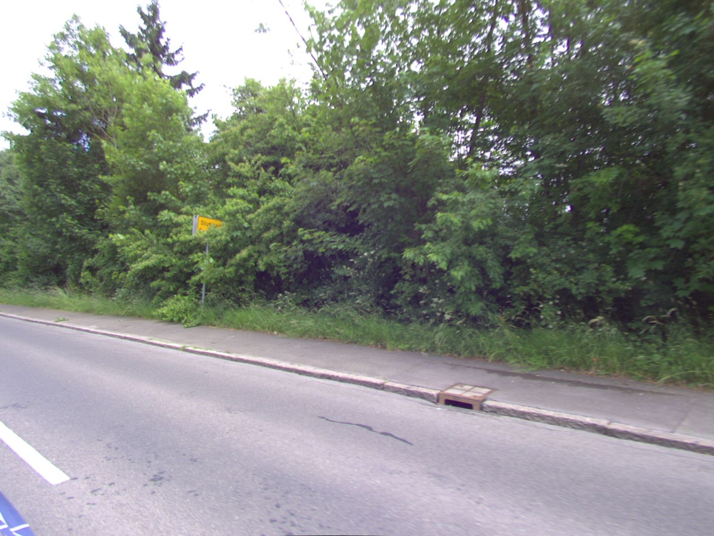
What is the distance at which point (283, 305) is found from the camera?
412 inches

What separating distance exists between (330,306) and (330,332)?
105 centimetres

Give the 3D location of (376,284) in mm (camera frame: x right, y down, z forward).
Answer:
(415, 347, 9800)

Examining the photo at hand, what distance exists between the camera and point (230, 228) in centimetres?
1115

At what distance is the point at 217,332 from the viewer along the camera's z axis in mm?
10341

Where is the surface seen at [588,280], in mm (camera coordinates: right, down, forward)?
(3185, 169, 6284)

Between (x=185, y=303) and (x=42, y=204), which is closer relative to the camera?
(x=185, y=303)

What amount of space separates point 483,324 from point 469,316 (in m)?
0.91

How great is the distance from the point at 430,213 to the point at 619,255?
3566 mm

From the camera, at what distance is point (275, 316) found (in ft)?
34.0

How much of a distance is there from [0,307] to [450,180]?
25.0 meters

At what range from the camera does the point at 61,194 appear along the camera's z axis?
18.3 metres

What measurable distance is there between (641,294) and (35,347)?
11.6 meters

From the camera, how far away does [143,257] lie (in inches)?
539

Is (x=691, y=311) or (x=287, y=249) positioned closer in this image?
(x=691, y=311)

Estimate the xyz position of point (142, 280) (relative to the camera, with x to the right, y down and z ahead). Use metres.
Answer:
(-7.64, 0.42, 15.53)

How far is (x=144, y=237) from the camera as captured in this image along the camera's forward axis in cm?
1394

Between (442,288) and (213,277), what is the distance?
6.15 meters

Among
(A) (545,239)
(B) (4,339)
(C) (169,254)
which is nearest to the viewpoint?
(A) (545,239)

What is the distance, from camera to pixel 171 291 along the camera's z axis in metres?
13.6

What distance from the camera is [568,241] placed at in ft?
24.4

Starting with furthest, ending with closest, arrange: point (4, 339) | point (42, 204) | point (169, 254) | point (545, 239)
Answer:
1. point (42, 204)
2. point (169, 254)
3. point (4, 339)
4. point (545, 239)

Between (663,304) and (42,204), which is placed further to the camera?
(42,204)
